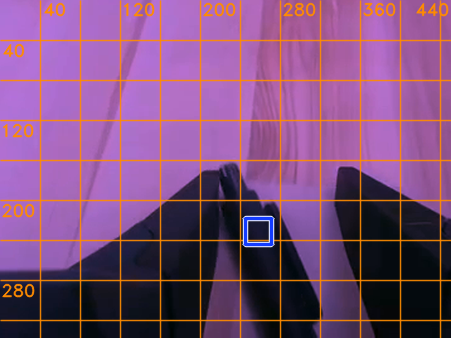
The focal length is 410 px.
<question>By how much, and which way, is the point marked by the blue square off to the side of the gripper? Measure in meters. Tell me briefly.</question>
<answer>Around 0.006 m left.</answer>
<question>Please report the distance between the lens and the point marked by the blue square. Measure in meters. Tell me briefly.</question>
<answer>It's 0.101 m away.</answer>
